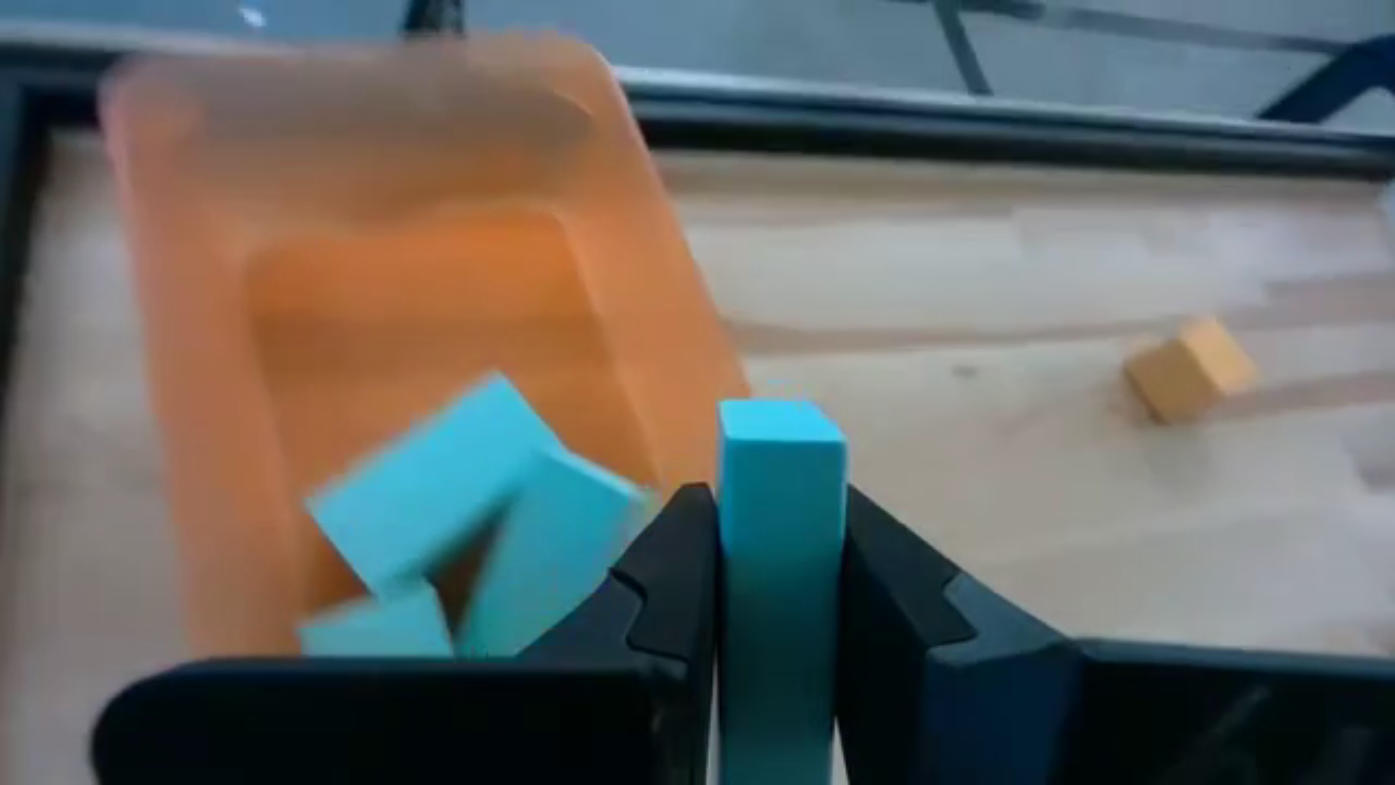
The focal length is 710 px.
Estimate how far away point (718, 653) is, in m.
0.083
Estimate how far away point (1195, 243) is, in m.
0.366
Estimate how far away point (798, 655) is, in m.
0.083
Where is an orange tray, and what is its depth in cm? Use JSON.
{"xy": [404, 230], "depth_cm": 24.6}
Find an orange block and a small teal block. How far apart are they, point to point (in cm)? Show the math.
Orange block: pixel (1189, 371), depth ~ 29.2 cm
Small teal block: pixel (404, 509), depth ~ 18.2 cm
Gap across the image ~ 28.3 cm
Depth gap = 29.2 - 18.2 = 11.0 cm
Total distance = sqrt(gap across the image**2 + depth gap**2) = sqrt(28.3**2 + 11.0**2) = 30.4 cm
